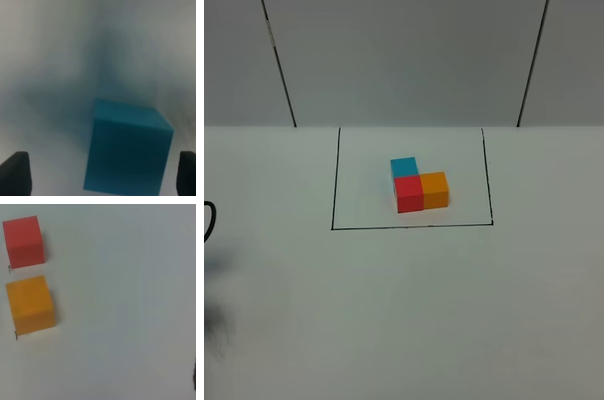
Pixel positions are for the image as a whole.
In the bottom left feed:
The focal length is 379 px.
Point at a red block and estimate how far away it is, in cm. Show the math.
Pixel: (22, 241)
Opposite edges: (20, 218), (28, 265)
Apparent size = sqrt((28 - 20)^2 + (265 - 218)^2) = 48 px
True size: about 5.6 cm
Depth = focal length * true size / apparent size = 379 * 5.6 / 48 = 44.2 cm
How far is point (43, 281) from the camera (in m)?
0.388
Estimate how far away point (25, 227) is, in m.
0.429
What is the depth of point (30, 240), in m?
0.417
